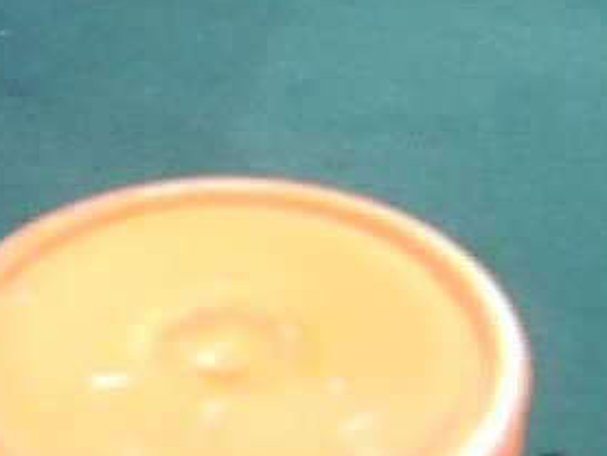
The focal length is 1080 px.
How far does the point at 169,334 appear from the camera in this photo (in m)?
0.082

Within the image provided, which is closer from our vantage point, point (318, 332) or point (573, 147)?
point (318, 332)

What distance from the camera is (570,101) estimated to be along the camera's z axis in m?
0.646

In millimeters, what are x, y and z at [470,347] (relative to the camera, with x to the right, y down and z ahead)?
(12, 9, 83)

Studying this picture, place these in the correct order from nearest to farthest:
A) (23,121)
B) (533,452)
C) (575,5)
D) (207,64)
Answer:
(533,452) < (23,121) < (207,64) < (575,5)

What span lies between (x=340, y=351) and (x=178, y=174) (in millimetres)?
504

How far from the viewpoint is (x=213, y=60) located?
2.188ft

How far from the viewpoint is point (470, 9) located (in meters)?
0.766

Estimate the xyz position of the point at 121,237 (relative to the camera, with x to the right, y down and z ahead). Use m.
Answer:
(-0.015, 0.001, 0.091)

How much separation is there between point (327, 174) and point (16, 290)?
45.8 cm

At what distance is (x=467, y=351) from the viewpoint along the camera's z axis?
83mm

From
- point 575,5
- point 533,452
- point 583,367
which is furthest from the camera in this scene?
point 575,5

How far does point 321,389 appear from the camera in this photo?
0.080m

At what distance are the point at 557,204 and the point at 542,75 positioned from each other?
6.24 inches

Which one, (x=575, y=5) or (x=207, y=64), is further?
(x=575, y=5)

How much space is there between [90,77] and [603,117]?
0.293 m

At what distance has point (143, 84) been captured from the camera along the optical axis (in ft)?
2.063

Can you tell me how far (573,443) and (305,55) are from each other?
353 millimetres

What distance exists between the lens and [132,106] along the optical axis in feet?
1.977

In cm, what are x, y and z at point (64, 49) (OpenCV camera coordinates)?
(-14.7, -11.1, 66.5)

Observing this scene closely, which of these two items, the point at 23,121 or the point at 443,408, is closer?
the point at 443,408

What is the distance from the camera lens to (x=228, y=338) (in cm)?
8.2

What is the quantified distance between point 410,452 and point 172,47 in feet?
2.045
